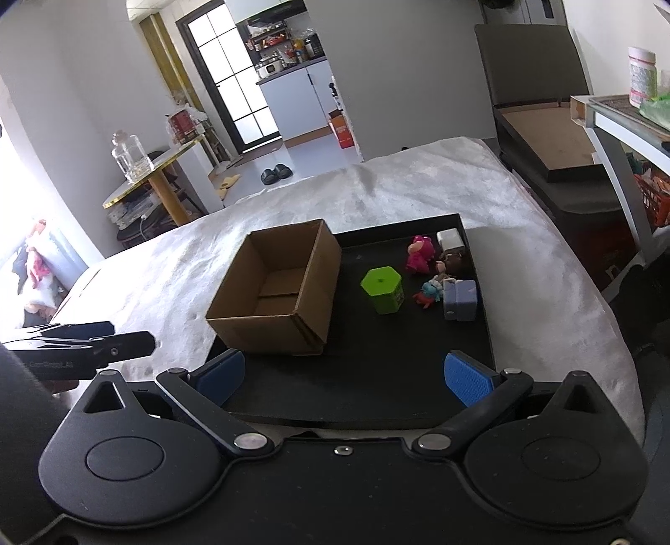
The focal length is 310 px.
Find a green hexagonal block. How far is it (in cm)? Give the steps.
Location: (383, 289)
Opposite edges: (379, 267), (386, 314)
Size in pixels = √((386 - 379)² + (314 - 267)²) = 48 px
True size ≈ 6.4 cm
Depth = focal length · true size / size in pixels = 310 · 6.4 / 48 = 41.3 cm
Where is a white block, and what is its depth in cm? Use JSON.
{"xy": [451, 241], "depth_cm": 44.8}
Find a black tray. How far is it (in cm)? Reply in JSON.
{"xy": [377, 368], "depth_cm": 36.1}
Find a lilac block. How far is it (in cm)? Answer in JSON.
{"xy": [459, 299], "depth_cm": 34.9}
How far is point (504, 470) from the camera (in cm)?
4.3
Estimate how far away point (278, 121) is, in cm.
256.4
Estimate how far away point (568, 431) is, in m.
0.050
